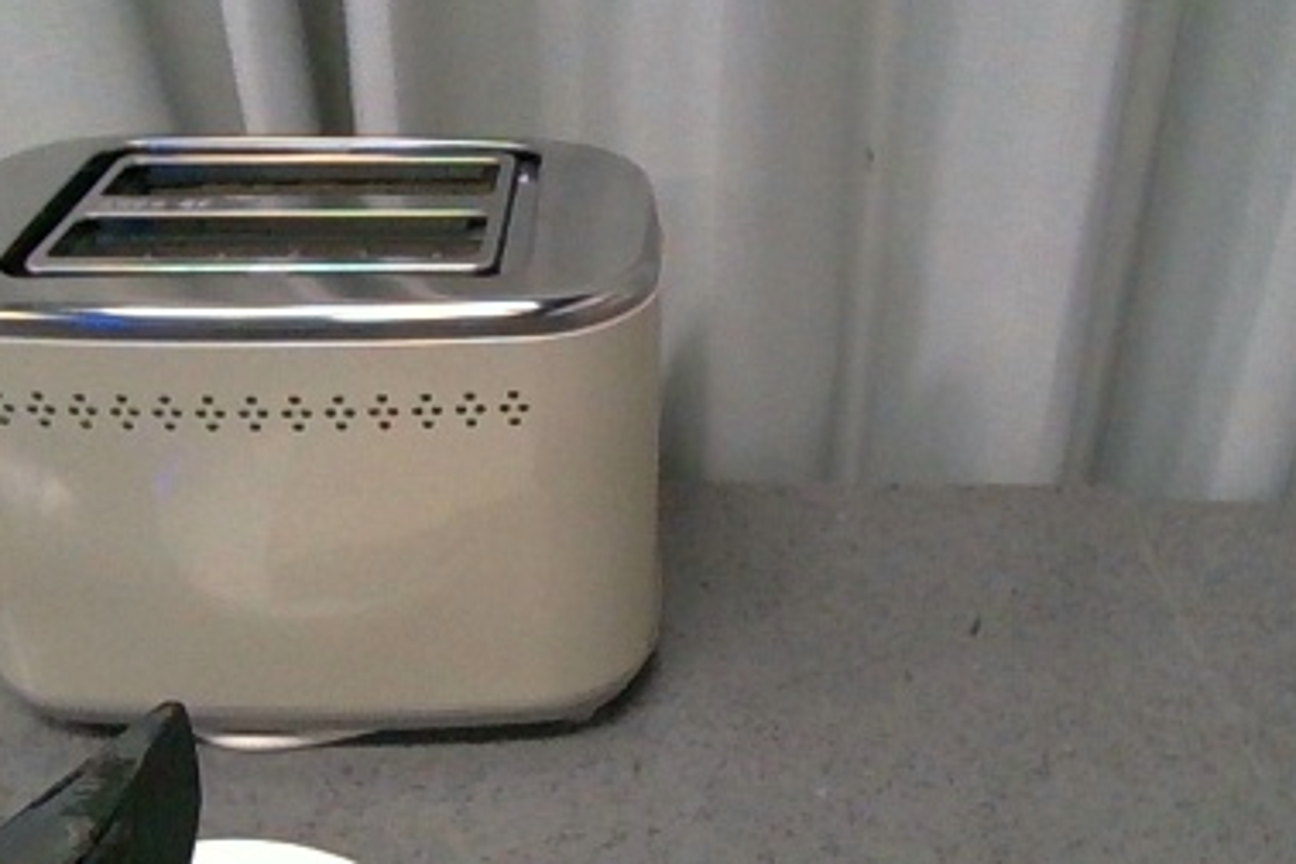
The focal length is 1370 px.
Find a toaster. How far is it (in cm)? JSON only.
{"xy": [286, 416], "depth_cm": 42.4}
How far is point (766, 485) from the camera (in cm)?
66.5
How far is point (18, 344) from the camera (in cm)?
41.1
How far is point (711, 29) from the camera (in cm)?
56.9
